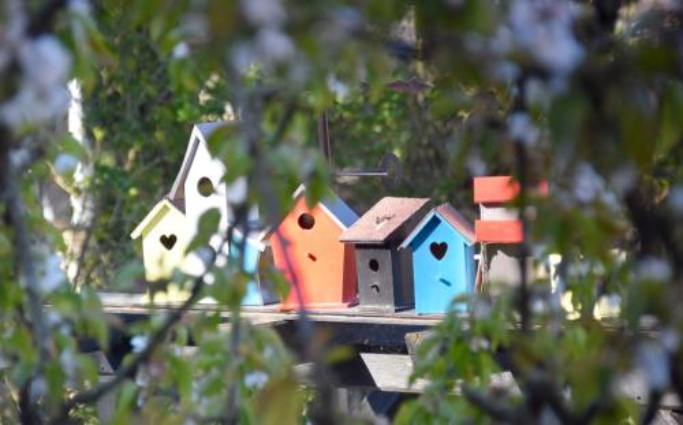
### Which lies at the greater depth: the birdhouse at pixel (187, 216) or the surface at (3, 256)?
birdhouse at pixel (187, 216)

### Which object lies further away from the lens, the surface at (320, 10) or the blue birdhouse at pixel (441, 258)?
blue birdhouse at pixel (441, 258)

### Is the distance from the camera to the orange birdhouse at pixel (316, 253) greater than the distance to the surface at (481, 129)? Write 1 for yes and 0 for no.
1

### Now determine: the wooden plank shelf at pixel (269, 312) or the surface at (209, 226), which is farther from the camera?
wooden plank shelf at pixel (269, 312)

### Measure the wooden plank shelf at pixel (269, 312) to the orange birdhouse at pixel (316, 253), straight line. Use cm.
17

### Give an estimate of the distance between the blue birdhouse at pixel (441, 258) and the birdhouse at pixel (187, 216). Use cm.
56

